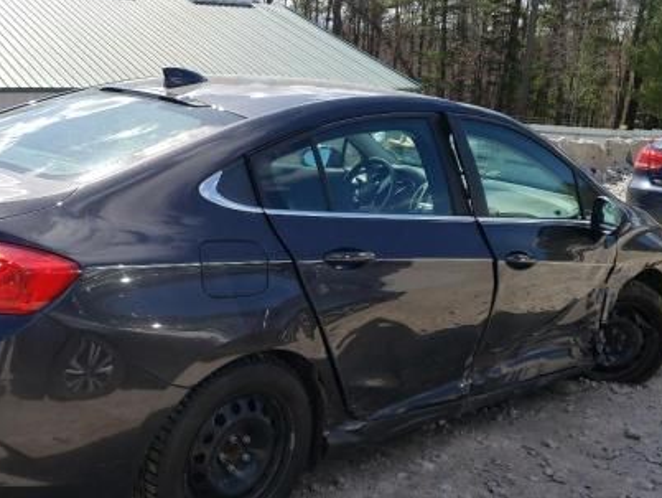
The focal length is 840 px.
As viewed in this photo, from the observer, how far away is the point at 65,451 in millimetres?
2414

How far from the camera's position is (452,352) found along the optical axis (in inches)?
140

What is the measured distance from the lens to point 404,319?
10.7ft

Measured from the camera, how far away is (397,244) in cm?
322

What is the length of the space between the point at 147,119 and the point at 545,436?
2.46 meters

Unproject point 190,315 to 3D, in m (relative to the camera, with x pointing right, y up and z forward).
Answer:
(-0.44, -0.21, 2.56)

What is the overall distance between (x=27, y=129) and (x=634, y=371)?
3.60m

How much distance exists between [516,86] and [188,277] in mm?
45887

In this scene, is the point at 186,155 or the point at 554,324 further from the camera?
the point at 554,324

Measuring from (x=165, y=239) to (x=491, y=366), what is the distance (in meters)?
1.83

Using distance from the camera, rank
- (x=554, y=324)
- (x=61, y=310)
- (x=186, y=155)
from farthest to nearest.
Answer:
(x=554, y=324), (x=186, y=155), (x=61, y=310)

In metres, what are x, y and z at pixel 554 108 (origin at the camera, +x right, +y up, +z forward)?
(12.56, 7.93, 48.95)

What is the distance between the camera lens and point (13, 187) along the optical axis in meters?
2.60

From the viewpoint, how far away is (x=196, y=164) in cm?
275

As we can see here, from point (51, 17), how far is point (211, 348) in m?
26.1

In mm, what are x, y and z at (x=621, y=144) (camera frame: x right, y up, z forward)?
(4856, 1741, 14579)

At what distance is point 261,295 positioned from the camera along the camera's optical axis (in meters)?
2.75

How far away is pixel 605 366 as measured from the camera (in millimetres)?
4933

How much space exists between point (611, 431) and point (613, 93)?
150 ft

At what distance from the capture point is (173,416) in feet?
8.58

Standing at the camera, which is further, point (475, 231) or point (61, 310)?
point (475, 231)

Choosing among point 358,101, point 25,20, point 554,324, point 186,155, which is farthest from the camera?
point 25,20

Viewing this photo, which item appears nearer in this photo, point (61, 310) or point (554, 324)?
point (61, 310)
